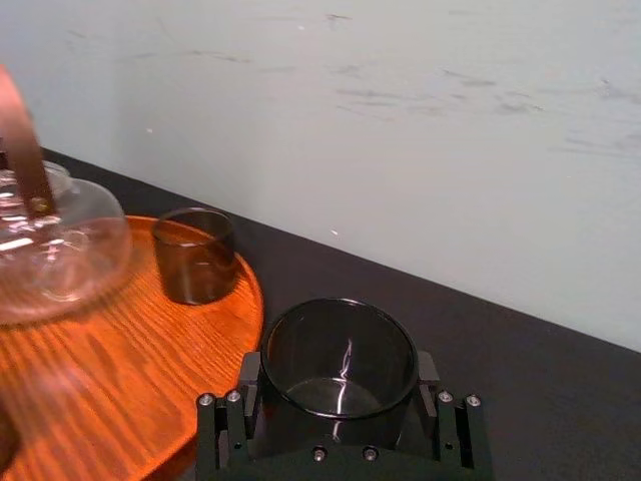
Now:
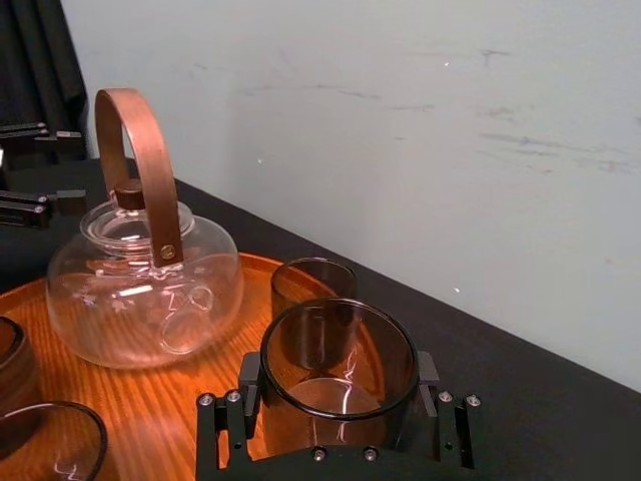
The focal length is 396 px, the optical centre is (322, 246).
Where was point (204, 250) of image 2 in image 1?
[85, 207]
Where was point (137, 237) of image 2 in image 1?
[10, 195]
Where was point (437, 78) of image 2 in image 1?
[295, 41]
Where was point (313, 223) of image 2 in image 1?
[207, 187]
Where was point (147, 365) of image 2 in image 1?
[33, 317]
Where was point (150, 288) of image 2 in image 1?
[29, 241]
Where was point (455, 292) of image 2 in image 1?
[333, 234]
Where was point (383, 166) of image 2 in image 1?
[260, 126]
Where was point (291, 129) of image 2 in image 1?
[175, 96]
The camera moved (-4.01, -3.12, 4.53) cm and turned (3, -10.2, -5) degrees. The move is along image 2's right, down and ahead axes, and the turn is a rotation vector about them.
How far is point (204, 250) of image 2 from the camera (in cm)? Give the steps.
Match in image 1: (85, 207)
Lens distortion: small
With the camera's turn undone = (85, 207) rotated by (-3, 10.2, 5) degrees = (176, 214)
Parallax in y = 214 - 250 = -36 px
Pixels from centre = 214 - 246 = -32 px
Depth = (focal length * move down - pixels from centre * move ahead) / parallax = (396 * (-3.12) - (-32) * 4.53) / (-36) = (-1235.52 - (-144.96)) / (-36) = -1090.56 / (-36) = 30.3 cm
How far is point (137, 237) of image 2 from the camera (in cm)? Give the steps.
Match in image 1: (10, 195)
Lens distortion: small
With the camera's turn undone = (10, 195) rotated by (-3, 10.2, 5) degrees = (117, 199)
Parallax in y = 199 - 237 = -38 px
Pixels from centre = 199 - 246 = -47 px
Depth = (focal length * move down - pixels from centre * move ahead) / parallax = (396 * (-3.12) - (-47) * 4.53) / (-38) = (-1235.52 - (-212.91)) / (-38) = -1022.61 / (-38) = 26.9 cm
